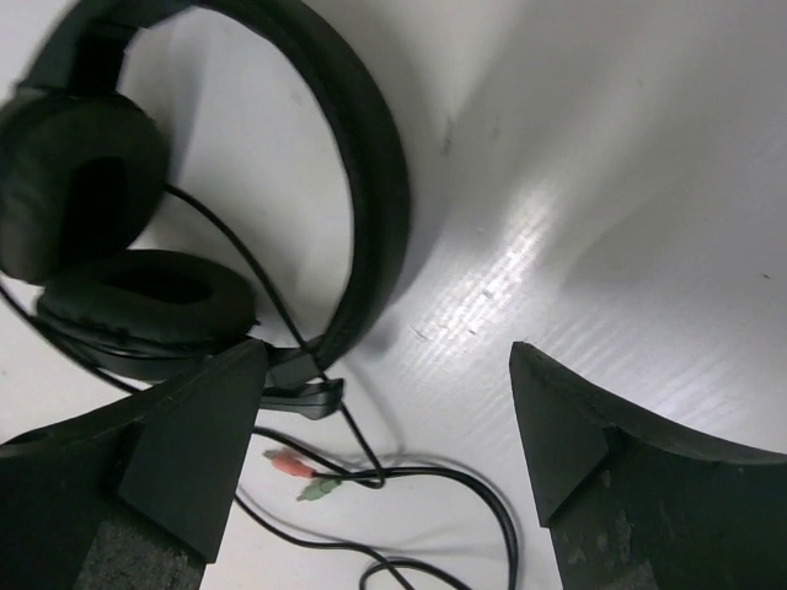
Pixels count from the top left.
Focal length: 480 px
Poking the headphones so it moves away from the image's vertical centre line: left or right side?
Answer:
right
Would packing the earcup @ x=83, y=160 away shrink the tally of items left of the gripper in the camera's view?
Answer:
yes
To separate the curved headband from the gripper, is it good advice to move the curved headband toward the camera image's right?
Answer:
no
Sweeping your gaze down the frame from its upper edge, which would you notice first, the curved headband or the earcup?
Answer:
the curved headband
